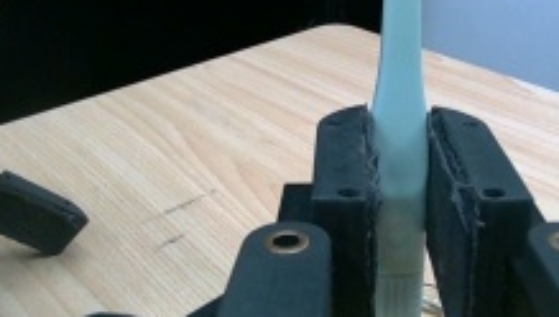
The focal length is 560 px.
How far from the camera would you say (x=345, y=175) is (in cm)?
8.2

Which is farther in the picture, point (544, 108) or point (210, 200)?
point (544, 108)

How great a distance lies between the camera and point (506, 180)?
7.7cm

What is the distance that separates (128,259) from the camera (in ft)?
0.863

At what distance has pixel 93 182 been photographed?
0.317 m

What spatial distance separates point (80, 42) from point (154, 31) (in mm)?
190

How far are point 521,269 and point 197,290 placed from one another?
0.192m

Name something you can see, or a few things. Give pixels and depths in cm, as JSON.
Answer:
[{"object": "pale green toothbrush", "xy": [399, 54], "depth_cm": 9.4}]

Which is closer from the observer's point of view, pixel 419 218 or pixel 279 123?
pixel 419 218

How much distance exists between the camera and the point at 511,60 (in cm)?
148.7

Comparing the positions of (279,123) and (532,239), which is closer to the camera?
(532,239)

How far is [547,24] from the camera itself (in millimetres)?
1378

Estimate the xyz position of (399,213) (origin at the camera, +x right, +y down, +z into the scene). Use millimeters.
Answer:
(22, 10, 100)

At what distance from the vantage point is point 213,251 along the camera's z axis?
26.4 centimetres

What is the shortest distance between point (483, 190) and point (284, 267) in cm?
3.0

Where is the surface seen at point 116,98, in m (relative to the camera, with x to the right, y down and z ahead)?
(-0.114, -0.043, 0.408)

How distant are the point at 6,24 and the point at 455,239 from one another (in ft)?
4.445

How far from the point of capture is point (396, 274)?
104 mm
